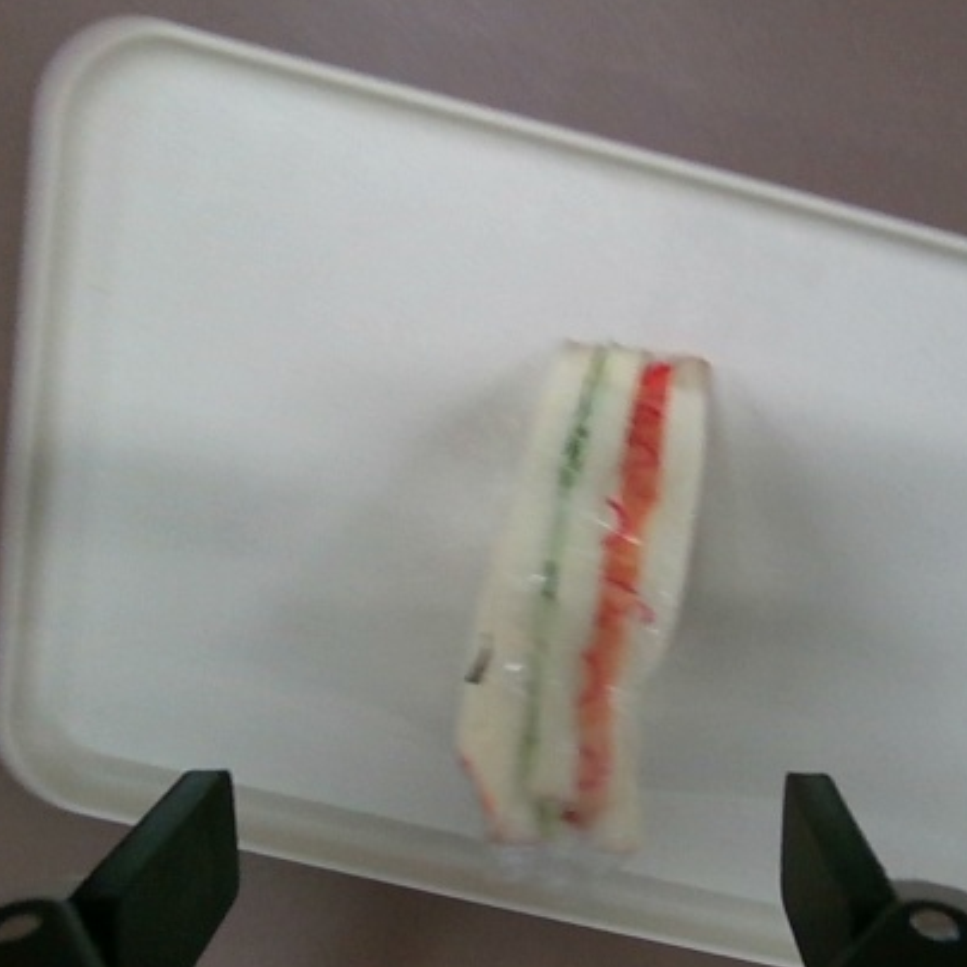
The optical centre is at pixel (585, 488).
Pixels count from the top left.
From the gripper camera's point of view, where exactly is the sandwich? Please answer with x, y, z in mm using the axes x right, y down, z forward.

(2, 30, 258)

